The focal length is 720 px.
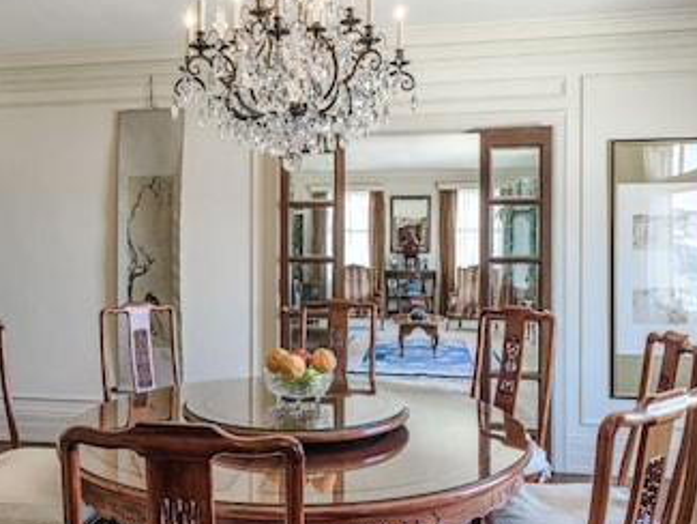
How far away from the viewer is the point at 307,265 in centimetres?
449

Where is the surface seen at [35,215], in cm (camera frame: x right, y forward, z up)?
(-211, 473, 31)

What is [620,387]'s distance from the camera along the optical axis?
169 inches

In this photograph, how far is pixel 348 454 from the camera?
209 cm

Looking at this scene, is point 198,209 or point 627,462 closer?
point 627,462

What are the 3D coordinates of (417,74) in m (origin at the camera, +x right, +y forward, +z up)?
(0.41, 4.35, 1.14)

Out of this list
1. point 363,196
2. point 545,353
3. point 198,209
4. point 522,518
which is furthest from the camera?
point 363,196

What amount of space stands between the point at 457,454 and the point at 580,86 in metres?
2.83

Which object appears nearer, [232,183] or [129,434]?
[129,434]

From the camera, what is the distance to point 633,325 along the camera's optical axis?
424cm

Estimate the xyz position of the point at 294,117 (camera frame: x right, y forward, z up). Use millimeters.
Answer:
(-191, 2498, 510)

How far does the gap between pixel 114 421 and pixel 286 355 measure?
62 cm

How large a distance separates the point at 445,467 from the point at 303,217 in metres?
2.72

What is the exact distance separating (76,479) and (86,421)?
110 cm

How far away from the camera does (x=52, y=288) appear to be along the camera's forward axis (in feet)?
15.5

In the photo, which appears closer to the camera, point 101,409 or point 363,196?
point 101,409

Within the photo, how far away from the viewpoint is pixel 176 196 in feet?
15.0

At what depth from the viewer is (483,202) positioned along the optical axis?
4.35 m

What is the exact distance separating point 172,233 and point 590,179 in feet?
8.46

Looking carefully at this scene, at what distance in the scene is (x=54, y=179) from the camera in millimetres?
4703

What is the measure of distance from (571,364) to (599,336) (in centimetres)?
23

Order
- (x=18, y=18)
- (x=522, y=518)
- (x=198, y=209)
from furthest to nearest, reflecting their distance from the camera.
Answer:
(x=198, y=209), (x=18, y=18), (x=522, y=518)

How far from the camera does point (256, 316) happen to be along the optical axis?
4546 mm
